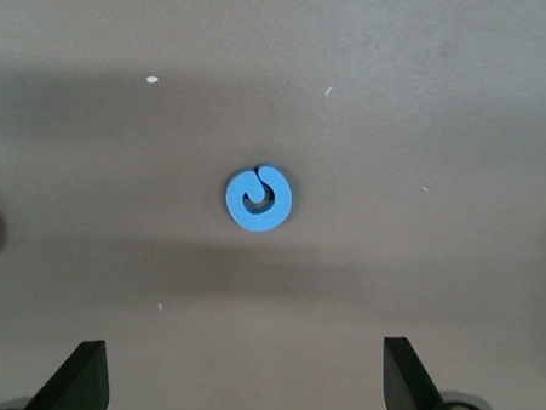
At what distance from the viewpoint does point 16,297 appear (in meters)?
0.239

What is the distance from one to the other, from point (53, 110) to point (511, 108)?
0.719 feet

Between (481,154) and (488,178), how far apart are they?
0.013 meters

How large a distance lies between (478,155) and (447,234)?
43 mm

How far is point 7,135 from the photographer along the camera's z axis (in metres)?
0.217

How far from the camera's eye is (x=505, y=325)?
257mm

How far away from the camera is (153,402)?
25.9 centimetres

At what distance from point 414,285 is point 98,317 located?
0.165 m

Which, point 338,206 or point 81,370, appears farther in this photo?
point 338,206

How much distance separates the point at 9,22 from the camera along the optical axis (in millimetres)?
204

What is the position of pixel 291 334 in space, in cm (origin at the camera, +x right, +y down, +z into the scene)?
(1.0, 6.8, 25.2)

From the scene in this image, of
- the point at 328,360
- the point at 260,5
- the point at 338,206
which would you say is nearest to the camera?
the point at 260,5

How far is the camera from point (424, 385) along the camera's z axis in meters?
0.120

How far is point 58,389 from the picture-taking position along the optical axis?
0.122 m

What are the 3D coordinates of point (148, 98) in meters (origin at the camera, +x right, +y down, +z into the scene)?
(-0.058, -0.049, 0.216)

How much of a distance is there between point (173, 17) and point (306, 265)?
0.135 metres

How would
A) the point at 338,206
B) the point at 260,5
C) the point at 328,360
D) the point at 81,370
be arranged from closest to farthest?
the point at 81,370 < the point at 260,5 < the point at 338,206 < the point at 328,360

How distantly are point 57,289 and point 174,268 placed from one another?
60 millimetres

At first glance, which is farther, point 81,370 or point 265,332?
point 265,332

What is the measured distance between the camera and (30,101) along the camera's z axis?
214 mm

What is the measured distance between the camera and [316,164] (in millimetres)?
228

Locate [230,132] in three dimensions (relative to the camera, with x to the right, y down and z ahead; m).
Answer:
(-0.020, -0.034, 0.222)

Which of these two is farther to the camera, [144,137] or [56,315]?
[56,315]
